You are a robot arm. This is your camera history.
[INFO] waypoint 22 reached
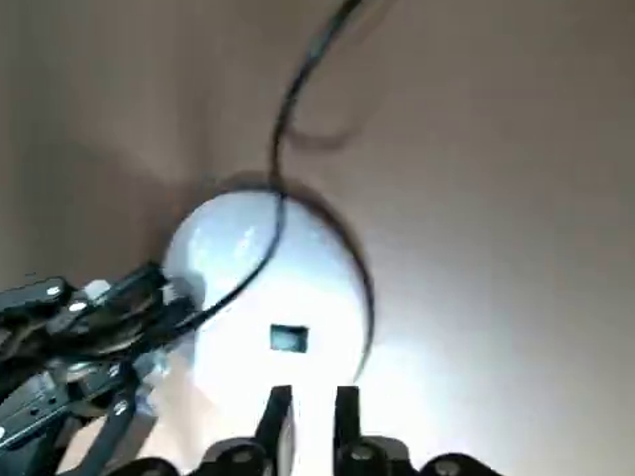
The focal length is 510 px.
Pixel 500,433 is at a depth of 24.9 cm.
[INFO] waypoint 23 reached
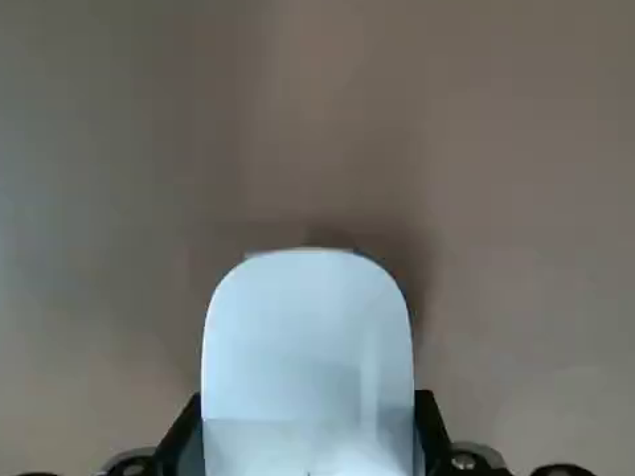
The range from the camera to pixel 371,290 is 13.2 cm.
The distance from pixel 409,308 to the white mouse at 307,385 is 4.2 cm.
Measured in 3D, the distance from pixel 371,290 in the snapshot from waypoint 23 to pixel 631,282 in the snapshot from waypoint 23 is 8.3 cm.
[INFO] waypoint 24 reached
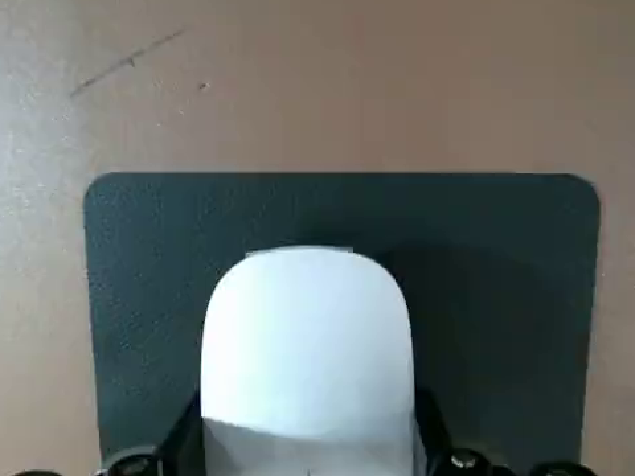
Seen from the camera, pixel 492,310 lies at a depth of 16.1 cm.
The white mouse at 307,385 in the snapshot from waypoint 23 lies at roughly 13.2 cm from the camera.
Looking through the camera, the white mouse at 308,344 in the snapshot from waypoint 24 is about 13.5 cm away.
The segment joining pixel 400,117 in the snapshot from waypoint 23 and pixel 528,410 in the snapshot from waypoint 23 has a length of 10.0 cm.
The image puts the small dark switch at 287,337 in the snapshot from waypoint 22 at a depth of 28.8 cm.
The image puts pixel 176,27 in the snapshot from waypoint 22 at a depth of 30.7 cm.
